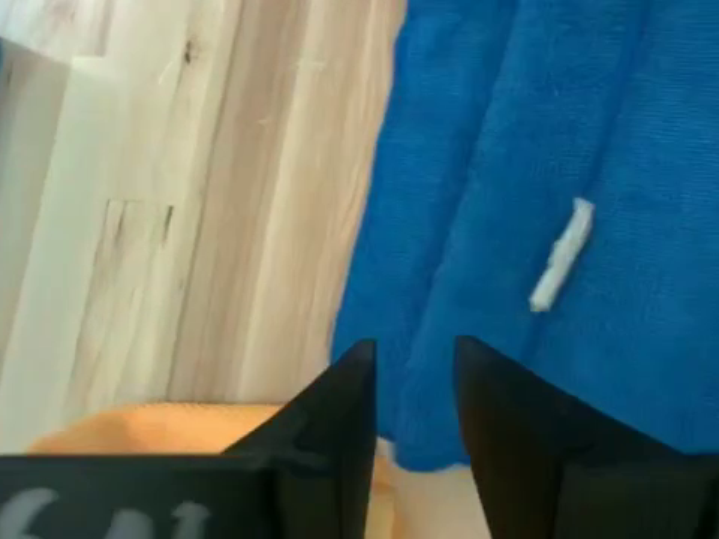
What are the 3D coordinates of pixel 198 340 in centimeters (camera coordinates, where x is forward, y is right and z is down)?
(19.4, -6.4, 2.8)

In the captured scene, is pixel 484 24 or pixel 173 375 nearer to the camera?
pixel 484 24

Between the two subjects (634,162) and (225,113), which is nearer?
(634,162)

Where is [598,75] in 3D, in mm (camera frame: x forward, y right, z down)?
(153, 76, -62)

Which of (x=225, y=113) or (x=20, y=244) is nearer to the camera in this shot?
(x=225, y=113)

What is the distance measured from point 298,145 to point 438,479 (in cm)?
13.1

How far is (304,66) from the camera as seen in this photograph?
0.194m

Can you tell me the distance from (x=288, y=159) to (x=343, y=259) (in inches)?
1.86

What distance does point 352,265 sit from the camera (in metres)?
0.174

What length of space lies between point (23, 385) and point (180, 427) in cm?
10.1

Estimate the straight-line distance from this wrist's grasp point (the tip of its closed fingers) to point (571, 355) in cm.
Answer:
6.5

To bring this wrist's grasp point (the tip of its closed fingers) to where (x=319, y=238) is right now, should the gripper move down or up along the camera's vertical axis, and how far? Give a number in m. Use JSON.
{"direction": "up", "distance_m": 0.032}

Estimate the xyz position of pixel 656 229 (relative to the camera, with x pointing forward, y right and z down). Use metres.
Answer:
(0.142, 0.089, -0.012)

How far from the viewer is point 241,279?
0.191 m

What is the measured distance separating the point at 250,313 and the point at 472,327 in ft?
0.276

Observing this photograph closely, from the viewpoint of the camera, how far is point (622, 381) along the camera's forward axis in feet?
0.460

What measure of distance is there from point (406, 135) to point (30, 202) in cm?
19.1

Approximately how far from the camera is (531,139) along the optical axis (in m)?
0.158

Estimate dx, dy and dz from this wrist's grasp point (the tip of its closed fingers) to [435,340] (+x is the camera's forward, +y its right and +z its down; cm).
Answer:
(5.1, 1.3, 0.3)

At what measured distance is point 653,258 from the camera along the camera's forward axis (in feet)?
0.464

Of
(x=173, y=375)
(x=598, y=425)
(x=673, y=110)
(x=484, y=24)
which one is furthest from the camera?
(x=173, y=375)

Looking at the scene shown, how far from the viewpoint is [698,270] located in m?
0.137

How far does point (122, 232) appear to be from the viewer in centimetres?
21.6

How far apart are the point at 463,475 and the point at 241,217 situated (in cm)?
12.5

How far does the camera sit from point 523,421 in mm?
67

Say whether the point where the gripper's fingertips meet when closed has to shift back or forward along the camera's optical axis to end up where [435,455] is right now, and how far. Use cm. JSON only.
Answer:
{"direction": "forward", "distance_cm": 4.6}

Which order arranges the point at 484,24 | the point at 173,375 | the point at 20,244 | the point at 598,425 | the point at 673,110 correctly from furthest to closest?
the point at 20,244, the point at 173,375, the point at 484,24, the point at 673,110, the point at 598,425
